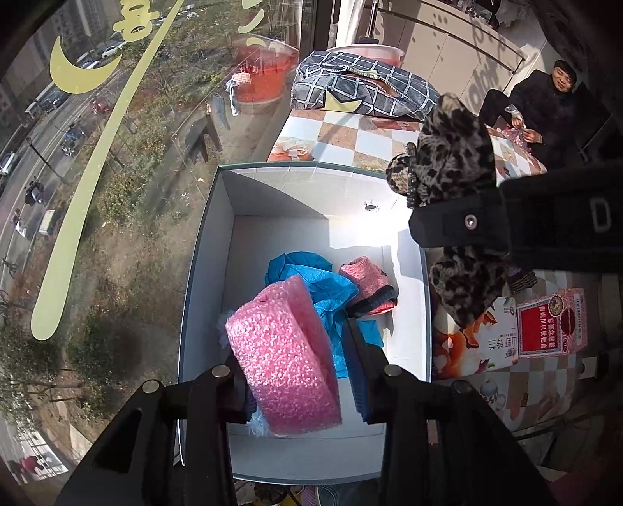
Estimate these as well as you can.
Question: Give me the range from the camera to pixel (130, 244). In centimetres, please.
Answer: 112.2 cm or so.

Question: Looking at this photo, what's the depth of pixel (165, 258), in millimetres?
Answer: I'd say 1129 mm.

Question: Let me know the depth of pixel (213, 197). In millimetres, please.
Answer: I'd estimate 215 mm.

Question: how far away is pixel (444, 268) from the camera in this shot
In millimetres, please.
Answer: 90 mm, roughly.

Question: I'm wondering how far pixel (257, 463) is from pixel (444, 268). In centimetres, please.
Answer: Straight line: 21.2 cm.

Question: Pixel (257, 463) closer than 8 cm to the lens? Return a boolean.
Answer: False

